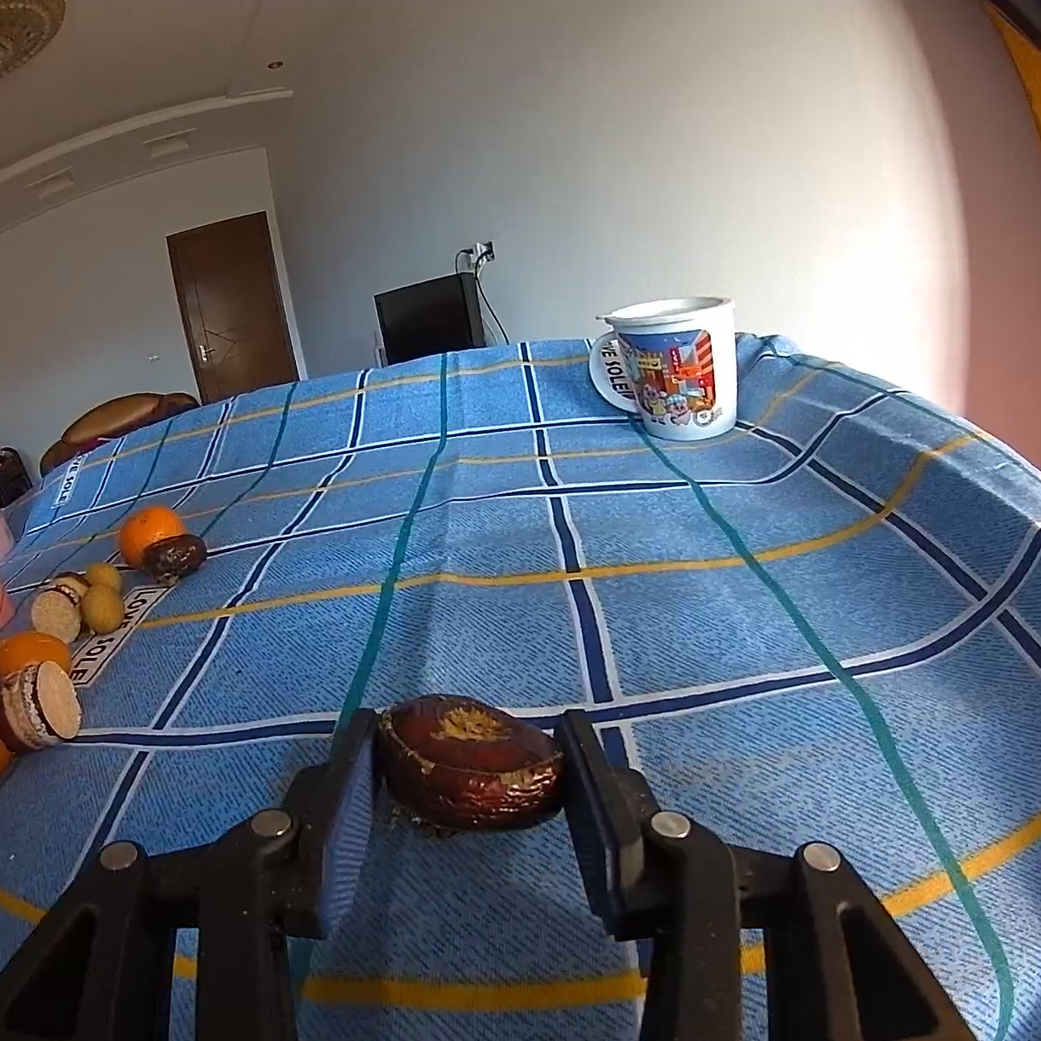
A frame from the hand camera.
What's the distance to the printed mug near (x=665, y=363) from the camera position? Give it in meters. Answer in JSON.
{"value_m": 0.314}
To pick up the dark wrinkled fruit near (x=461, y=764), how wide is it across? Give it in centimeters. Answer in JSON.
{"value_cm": 3.6}
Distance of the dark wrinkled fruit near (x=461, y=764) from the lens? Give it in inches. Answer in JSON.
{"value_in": 3.8}
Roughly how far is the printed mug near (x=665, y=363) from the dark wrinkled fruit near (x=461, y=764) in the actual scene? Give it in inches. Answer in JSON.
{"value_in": 12.5}
